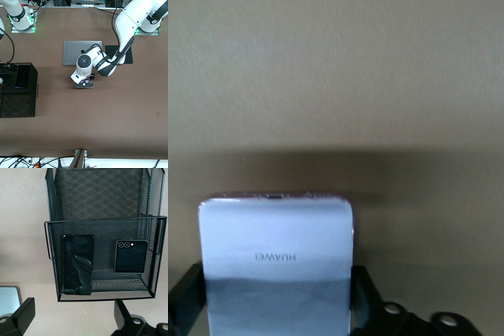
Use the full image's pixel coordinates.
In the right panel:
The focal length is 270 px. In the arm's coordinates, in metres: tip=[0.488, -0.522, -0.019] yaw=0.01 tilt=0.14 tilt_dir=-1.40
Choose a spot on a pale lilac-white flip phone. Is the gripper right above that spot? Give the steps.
Pale lilac-white flip phone: at (277, 262)
Going straight down, the gripper lands at: (278, 273)
Gap right in the picture ≈ 0.000 m
Gap up in the picture ≈ 0.023 m
Picture right, in the arm's axes = (cos(yaw), sin(yaw)) = (cos(0.01), sin(0.01)) = (1.000, 0.010)
Picture up, in the arm's axes = (-sin(yaw), cos(yaw)) = (-0.010, 1.000)
Move = gap right × picture right + gap up × picture up = 0.000 × (1.000, 0.010) + 0.023 × (-0.010, 1.000) = (0.000, 0.023) m
New position = tip + move = (0.488, -0.522) + (0.000, 0.023) = (0.488, -0.499) m
Length of the move = √(0.000² + 0.023²) = 0.023 m
Lined up (within 0.02 m)? 0.023 ≥ 0.02, so no
